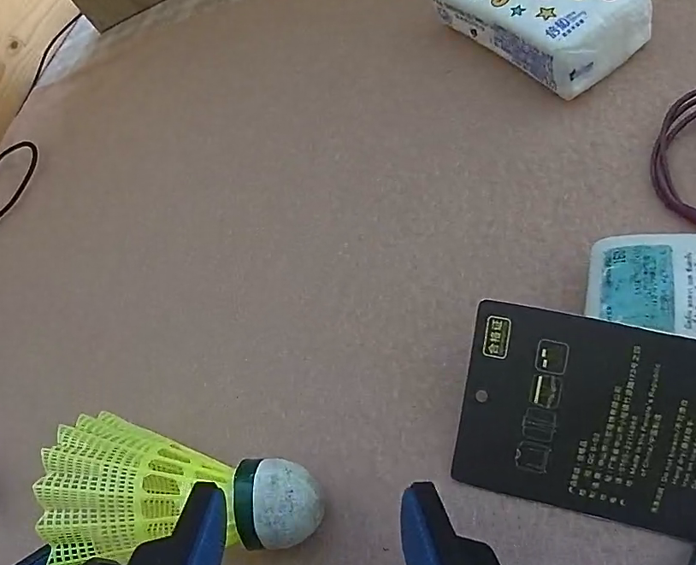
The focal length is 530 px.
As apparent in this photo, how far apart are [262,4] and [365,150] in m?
0.159

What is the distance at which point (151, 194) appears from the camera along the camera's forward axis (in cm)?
24.7

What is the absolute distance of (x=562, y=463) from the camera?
11.9 cm

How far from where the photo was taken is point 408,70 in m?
0.210

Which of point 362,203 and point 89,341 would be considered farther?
point 89,341

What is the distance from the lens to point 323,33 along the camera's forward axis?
24.6cm

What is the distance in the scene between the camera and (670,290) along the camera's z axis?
0.112 m

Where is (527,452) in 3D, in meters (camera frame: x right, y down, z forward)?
(0.047, 0.042, 0.124)

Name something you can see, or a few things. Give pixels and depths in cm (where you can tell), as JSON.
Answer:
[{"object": "tissue pack", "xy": [539, 15], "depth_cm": 15.7}, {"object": "hair tie", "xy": [661, 165]}, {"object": "black card", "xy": [642, 417], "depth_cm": 10.8}]

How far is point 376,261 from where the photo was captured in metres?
0.177

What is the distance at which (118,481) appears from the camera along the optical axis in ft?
0.406

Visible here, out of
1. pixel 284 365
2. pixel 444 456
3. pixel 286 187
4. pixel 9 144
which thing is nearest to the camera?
pixel 444 456

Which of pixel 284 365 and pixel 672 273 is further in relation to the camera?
pixel 284 365

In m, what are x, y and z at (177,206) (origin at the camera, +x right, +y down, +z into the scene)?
(-0.078, -0.037, 0.234)

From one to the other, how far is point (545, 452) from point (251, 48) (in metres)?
0.246

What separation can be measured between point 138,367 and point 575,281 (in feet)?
0.549

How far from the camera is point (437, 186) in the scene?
18.0 centimetres

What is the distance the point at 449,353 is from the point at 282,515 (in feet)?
0.221
